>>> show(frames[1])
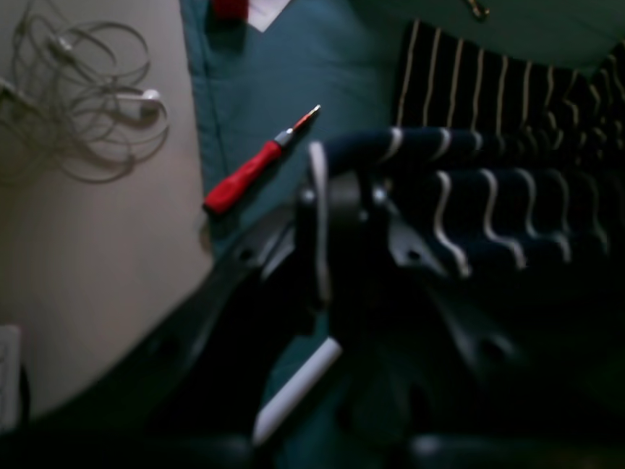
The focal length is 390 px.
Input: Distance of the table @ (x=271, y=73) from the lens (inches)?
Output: 14.3
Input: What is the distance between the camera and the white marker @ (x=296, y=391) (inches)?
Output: 11.7
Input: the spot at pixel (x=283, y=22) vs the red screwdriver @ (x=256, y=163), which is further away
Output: spot at pixel (x=283, y=22)
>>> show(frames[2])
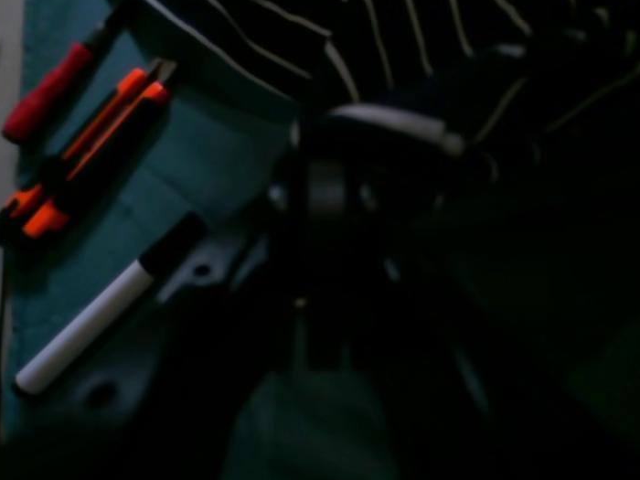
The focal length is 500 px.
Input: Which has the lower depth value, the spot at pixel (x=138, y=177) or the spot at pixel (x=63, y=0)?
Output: spot at pixel (x=138, y=177)
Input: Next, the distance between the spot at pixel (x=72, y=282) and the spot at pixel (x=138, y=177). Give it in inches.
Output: 3.0
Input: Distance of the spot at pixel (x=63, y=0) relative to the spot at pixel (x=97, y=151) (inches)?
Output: 5.7
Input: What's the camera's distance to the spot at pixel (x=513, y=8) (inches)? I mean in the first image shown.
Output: 17.2
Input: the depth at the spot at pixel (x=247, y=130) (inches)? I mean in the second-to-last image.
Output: 13.6
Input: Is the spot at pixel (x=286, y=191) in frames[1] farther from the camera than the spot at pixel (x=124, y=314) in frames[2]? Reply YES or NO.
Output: YES
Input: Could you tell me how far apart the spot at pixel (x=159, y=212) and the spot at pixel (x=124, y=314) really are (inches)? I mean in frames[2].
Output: 2.5
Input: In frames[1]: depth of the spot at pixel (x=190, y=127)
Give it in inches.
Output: 13.3
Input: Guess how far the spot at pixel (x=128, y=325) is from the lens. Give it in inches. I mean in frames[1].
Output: 11.6
